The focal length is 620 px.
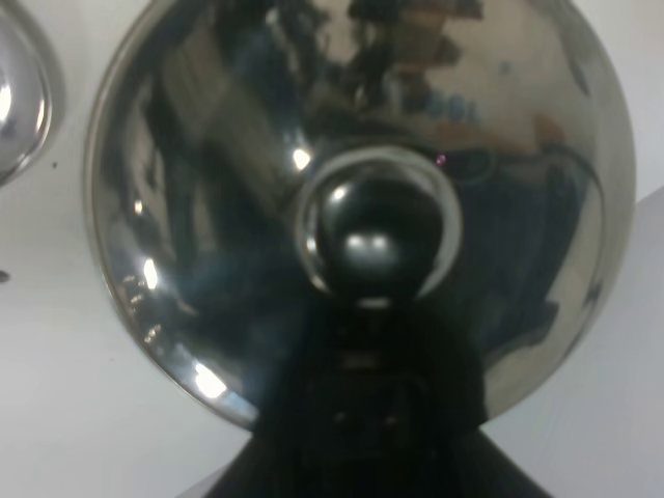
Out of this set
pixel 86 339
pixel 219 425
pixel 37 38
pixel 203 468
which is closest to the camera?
pixel 37 38

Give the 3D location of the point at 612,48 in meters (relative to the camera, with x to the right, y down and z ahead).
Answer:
(0.117, -0.085, 0.262)

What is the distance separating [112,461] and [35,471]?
0.049 m

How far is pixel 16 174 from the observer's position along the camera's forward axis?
8.66 inches

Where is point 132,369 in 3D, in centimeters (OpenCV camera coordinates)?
(-11.1, 6.6, 35.1)

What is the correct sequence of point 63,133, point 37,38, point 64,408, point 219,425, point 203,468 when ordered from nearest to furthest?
1. point 37,38
2. point 63,133
3. point 64,408
4. point 219,425
5. point 203,468

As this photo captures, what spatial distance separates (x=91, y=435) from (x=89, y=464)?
0.048m

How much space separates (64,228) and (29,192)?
0.078 ft

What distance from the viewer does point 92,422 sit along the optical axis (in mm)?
388

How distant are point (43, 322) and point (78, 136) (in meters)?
0.115

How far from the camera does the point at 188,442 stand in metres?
0.462

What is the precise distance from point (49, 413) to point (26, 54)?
0.792ft

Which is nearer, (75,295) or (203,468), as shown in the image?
(75,295)

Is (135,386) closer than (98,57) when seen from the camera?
No

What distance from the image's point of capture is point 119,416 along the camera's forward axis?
39.2cm

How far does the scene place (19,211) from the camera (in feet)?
0.768

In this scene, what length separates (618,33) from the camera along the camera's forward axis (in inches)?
10.11

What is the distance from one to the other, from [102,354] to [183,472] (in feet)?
0.730

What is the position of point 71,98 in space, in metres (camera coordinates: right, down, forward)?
(-0.083, -0.049, 0.202)

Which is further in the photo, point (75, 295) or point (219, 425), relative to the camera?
point (219, 425)

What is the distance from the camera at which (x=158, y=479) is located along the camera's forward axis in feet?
1.661

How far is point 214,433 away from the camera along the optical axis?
463 mm

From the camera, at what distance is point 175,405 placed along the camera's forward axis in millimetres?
404
